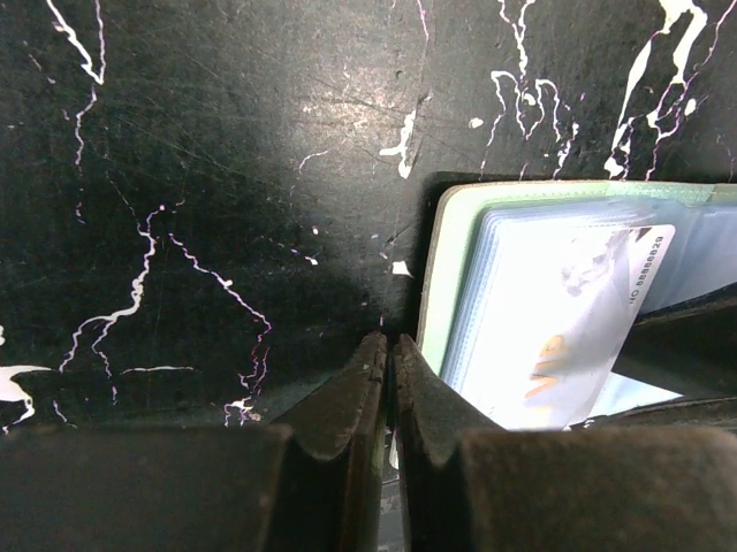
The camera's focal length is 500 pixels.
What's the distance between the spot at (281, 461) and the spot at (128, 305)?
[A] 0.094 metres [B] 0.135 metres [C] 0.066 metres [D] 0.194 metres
A
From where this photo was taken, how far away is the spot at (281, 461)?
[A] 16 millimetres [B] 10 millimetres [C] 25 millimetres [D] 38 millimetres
D
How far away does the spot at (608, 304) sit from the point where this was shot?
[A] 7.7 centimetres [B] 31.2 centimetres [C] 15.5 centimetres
C
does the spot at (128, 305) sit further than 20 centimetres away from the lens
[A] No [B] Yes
A
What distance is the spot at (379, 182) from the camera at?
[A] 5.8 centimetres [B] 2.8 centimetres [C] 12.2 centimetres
C
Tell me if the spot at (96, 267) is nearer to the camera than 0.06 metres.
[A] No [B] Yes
A
